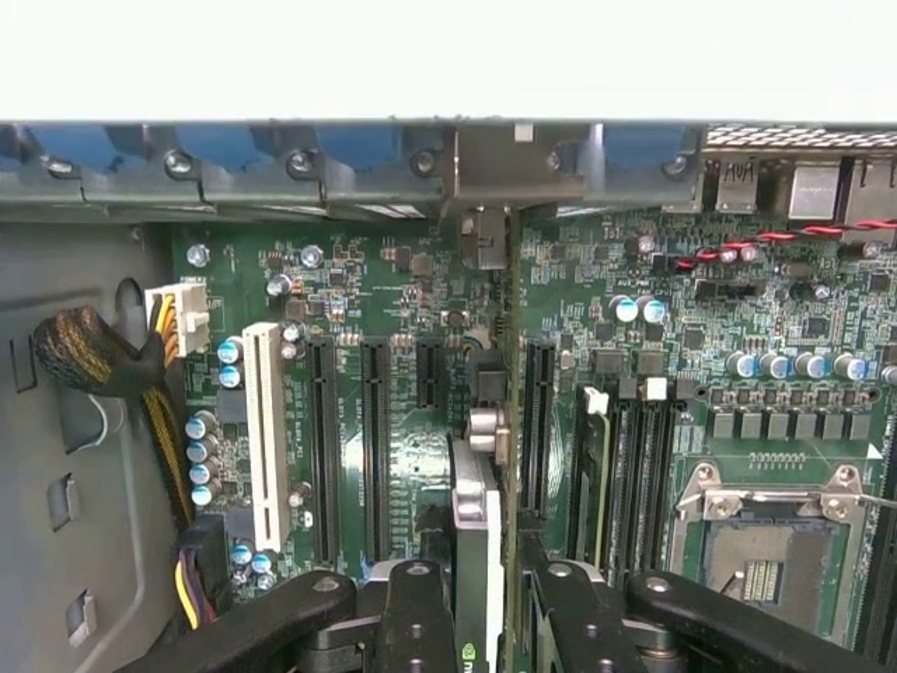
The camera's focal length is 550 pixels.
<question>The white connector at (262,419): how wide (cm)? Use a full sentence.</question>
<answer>The width of the white connector at (262,419) is 1.3 cm.</answer>
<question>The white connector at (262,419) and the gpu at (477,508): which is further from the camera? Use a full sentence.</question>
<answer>As for the white connector at (262,419) and the gpu at (477,508), the farther away is the white connector.</answer>
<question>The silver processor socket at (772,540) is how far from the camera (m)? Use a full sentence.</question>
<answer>The silver processor socket at (772,540) has a depth from the camera of 0.220 m.</answer>
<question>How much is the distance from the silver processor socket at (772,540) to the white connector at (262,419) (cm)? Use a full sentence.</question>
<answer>Measured point to point, the silver processor socket at (772,540) and the white connector at (262,419) are 20.7 cm apart.</answer>
